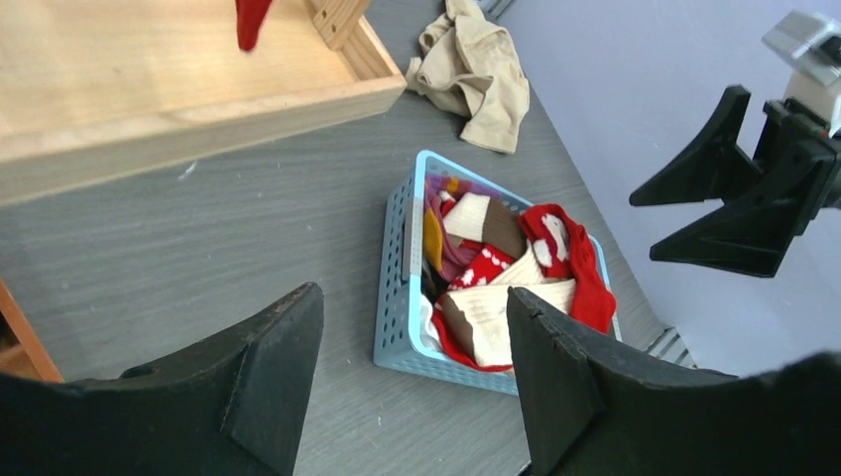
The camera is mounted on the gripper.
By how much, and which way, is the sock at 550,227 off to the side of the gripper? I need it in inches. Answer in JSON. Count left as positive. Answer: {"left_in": -5.5}
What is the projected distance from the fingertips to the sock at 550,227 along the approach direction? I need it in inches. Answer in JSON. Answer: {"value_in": 8.5}
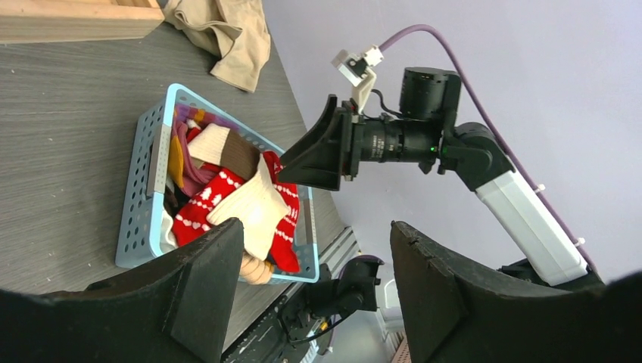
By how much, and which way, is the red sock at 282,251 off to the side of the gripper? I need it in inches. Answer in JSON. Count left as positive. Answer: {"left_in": 1.9}
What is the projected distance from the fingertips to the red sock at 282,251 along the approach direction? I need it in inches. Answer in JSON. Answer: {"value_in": 5.1}
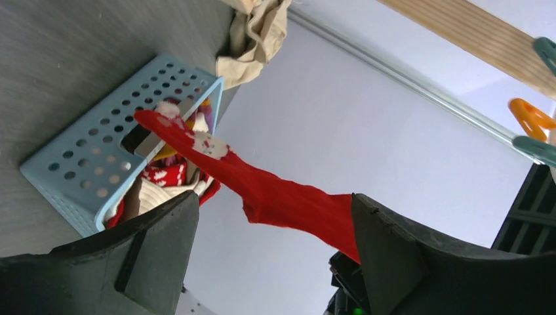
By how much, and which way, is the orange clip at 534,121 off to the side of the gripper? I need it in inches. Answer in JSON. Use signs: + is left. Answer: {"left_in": -12.1}
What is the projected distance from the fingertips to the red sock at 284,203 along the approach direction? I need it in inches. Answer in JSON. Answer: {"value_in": 0.9}
